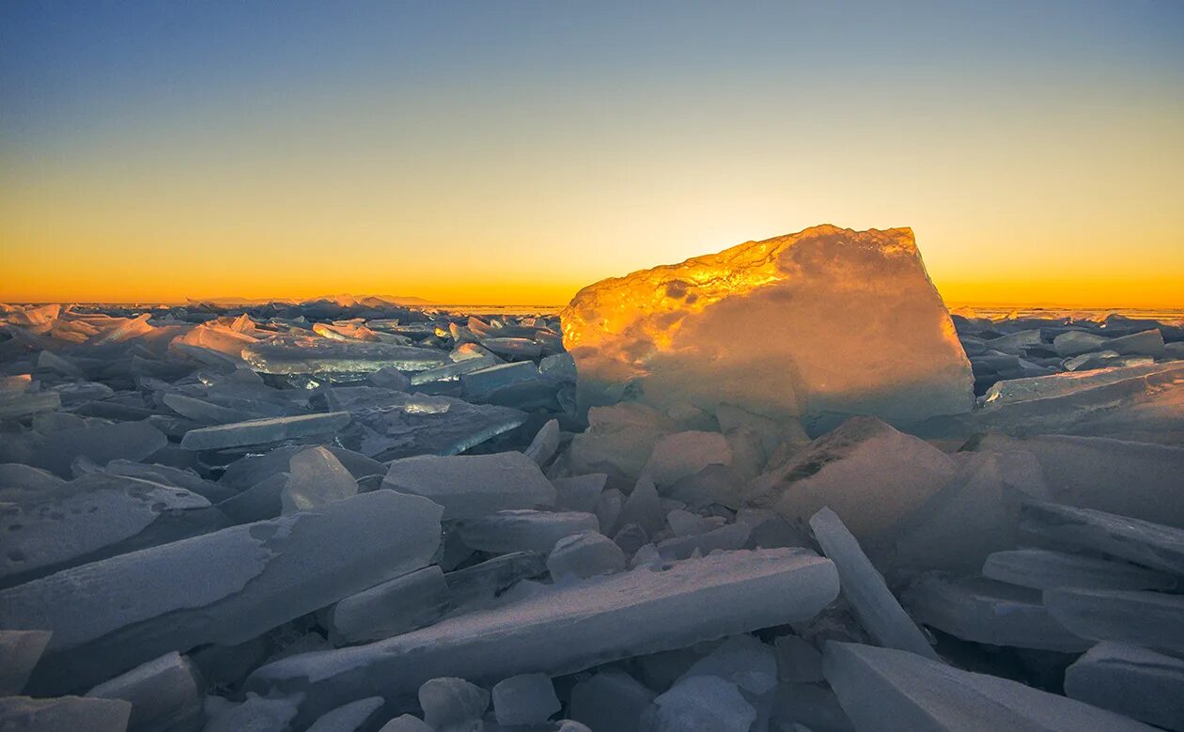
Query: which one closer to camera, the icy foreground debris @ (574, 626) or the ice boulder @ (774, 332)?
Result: The icy foreground debris is closer.
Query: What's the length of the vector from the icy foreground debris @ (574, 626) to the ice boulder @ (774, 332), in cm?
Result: Roughly 135.4 centimetres in a straight line.
